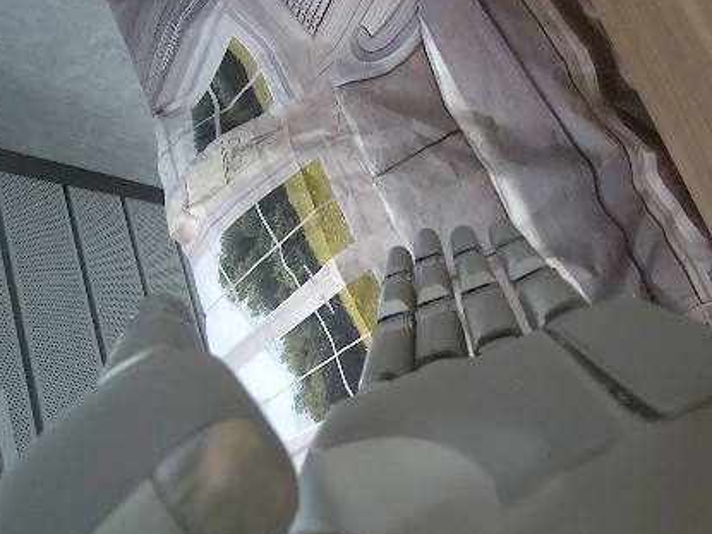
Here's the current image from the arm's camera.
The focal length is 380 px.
point (144, 163) range from camera: 1.62 metres
camera distance point (42, 189) minus point (242, 98): 0.60 metres
more remote of point (35, 95) and point (458, 4): point (35, 95)
